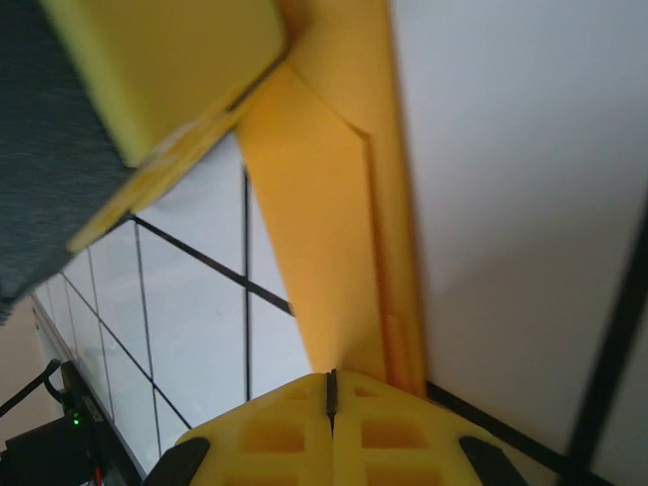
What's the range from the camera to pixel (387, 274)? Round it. The depth is 9 cm.
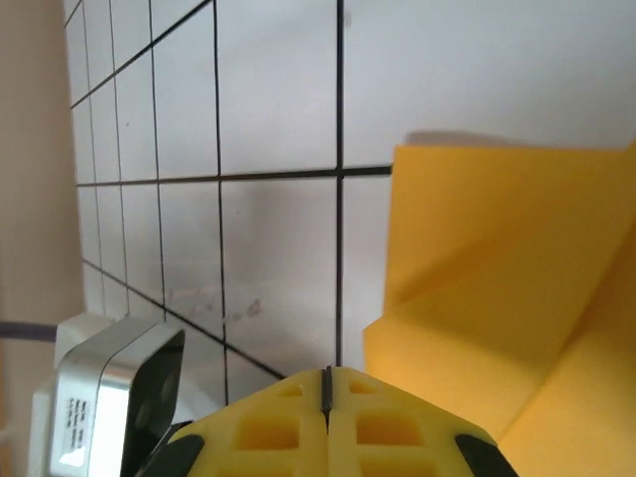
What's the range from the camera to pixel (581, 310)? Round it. The depth is 10 cm.
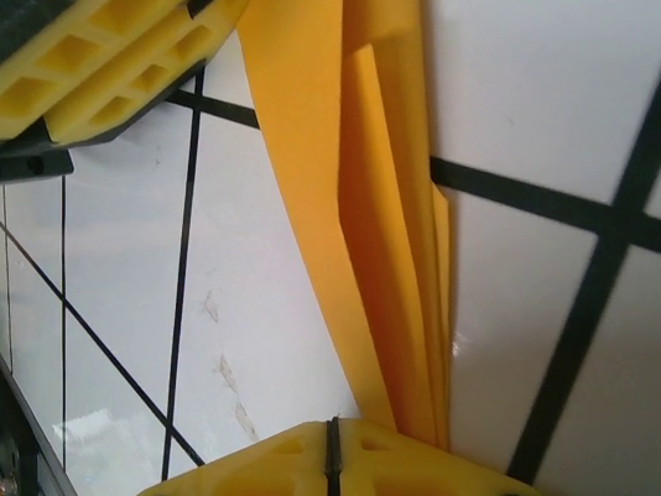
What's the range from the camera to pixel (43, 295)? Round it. The depth is 24 cm.
